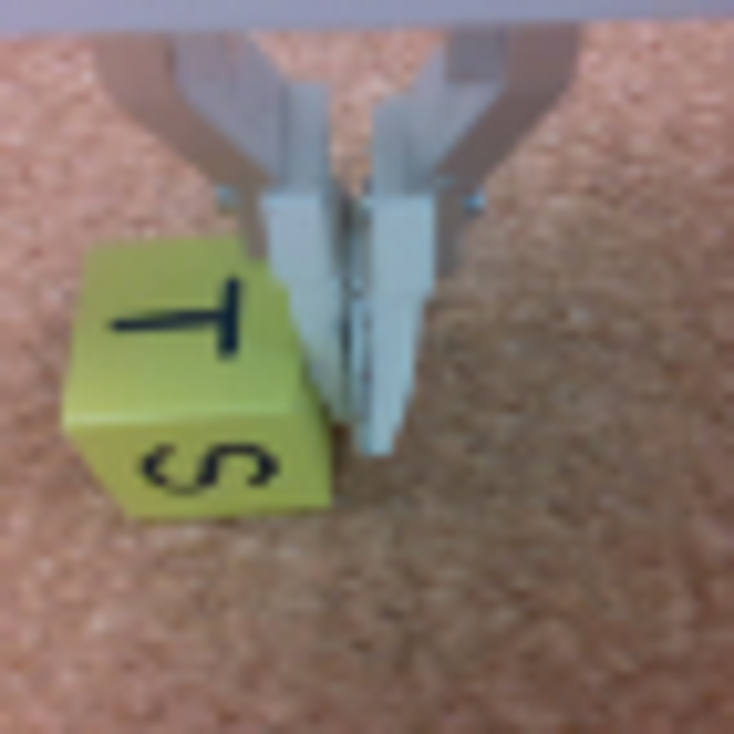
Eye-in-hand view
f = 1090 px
<question>Tell me how far into the scene the spot at pixel (387, 480) sits, measured from the camera. (Unit: centimeters)</question>
<answer>19.0</answer>
<question>Tell me how far into the scene the spot at pixel (532, 335) sits, measured from the camera. (Unit: centimeters)</question>
<answer>20.1</answer>
<question>Tell me how far into the scene the yellow block near (201, 398) sits, measured from the camera. (Unit: centimeters)</question>
<answer>22.9</answer>
